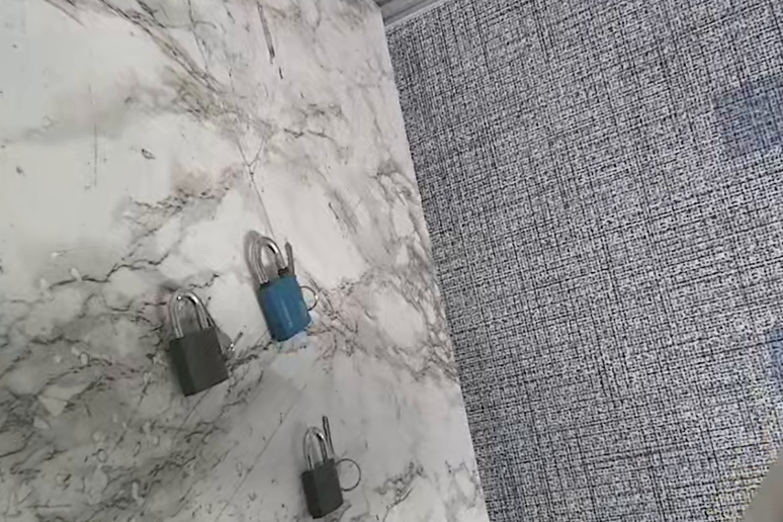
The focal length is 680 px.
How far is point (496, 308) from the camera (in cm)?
80.5
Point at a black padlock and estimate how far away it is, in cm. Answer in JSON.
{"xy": [200, 361], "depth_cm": 35.2}
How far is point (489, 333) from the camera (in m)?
0.808
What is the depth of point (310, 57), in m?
0.595
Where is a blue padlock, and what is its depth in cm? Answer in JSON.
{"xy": [281, 297], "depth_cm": 43.4}
